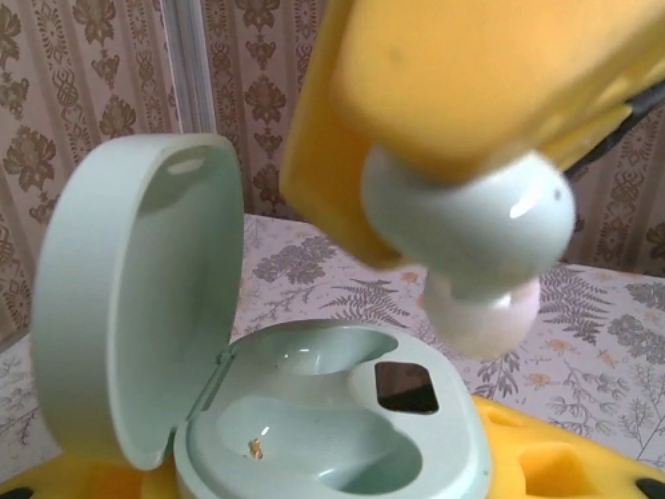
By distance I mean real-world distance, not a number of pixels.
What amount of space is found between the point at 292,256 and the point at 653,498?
24.07 inches

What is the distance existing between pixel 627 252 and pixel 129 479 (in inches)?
28.68

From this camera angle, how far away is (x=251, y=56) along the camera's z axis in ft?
2.417

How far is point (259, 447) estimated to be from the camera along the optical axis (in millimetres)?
76

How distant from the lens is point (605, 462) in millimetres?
81

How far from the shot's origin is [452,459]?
72mm

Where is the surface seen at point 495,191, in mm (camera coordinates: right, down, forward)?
(14, -5, 45)

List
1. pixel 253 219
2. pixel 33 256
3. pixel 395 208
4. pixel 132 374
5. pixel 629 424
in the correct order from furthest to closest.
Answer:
pixel 253 219, pixel 33 256, pixel 629 424, pixel 132 374, pixel 395 208

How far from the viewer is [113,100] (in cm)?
66.1

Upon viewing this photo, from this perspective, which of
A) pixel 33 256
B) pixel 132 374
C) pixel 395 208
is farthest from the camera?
pixel 33 256

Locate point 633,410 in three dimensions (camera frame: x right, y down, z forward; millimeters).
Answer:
(254, 135, 443)

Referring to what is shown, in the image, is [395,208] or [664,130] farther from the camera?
[664,130]

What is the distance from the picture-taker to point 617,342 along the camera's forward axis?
0.516m

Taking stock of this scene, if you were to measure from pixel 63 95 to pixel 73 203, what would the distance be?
62.5 centimetres

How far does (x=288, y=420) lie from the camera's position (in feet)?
0.259

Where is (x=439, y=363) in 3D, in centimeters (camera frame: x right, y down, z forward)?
(1.9, 2.0, 9.3)

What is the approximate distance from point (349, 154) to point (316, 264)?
60.4 centimetres

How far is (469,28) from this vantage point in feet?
0.134

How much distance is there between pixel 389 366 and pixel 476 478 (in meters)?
0.025

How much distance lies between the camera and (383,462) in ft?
0.247

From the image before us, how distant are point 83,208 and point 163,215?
0.021 m

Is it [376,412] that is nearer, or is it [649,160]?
[376,412]

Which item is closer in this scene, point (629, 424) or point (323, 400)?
point (323, 400)
